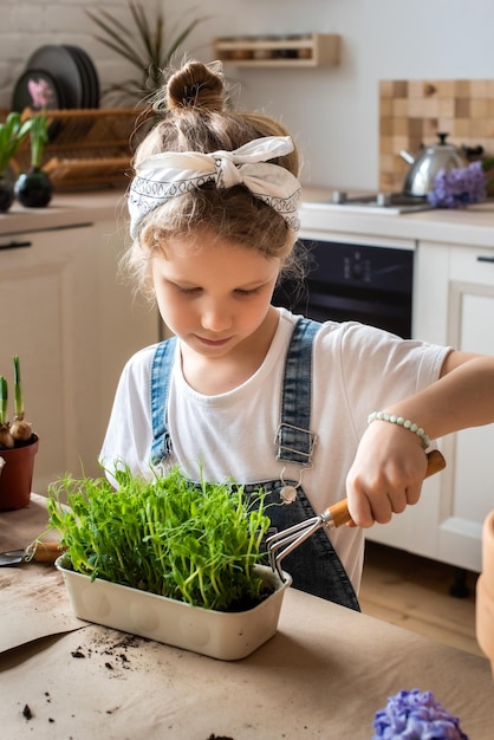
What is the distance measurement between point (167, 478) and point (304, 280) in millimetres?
2046

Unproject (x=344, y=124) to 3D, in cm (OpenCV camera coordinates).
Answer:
(34, -87, 370)

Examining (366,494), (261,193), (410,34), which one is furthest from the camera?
(410,34)

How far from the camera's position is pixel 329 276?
9.87 ft

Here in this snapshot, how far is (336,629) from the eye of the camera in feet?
3.35

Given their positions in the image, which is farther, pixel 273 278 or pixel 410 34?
pixel 410 34

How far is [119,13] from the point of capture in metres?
3.91

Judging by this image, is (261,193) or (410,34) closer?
(261,193)

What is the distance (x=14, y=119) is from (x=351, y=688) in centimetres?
236

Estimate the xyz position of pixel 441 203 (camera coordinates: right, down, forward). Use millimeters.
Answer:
(560, -479, 3020)

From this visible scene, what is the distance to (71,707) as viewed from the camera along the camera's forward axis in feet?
2.93

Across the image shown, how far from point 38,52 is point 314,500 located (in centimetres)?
262

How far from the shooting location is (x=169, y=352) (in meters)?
1.58

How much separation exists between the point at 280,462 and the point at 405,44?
2410 millimetres

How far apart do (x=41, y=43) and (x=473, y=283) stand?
1.87m

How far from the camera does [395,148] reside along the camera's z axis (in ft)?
11.6

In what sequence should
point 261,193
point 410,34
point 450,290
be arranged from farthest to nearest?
point 410,34 > point 450,290 > point 261,193

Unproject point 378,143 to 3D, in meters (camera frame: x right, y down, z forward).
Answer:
(0.45, -0.78, 3.60)

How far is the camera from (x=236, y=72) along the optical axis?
13.0ft

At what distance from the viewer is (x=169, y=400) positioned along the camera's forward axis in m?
1.54

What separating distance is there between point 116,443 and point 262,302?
0.37m

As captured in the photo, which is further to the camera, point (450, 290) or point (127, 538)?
point (450, 290)

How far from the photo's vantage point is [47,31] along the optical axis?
3.69 metres
